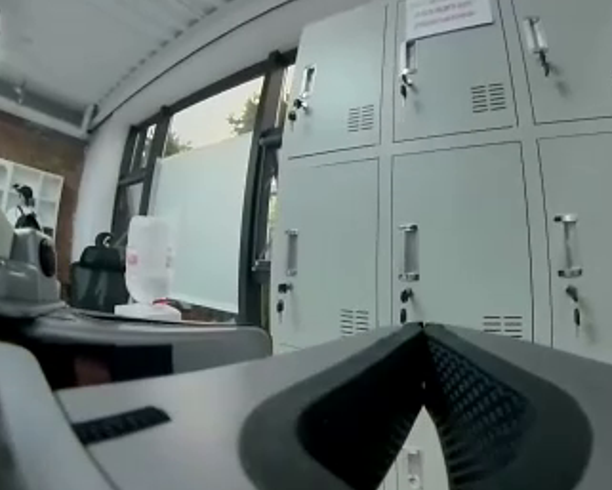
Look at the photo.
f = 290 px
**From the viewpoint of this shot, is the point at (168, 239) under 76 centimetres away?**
nope

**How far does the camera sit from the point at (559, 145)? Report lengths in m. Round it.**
about 0.35 metres

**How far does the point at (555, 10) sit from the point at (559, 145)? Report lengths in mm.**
about 343 millimetres

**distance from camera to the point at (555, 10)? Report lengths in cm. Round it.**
about 32 centimetres

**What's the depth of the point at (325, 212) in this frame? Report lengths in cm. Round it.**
about 67 centimetres

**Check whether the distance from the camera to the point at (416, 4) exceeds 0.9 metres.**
nope

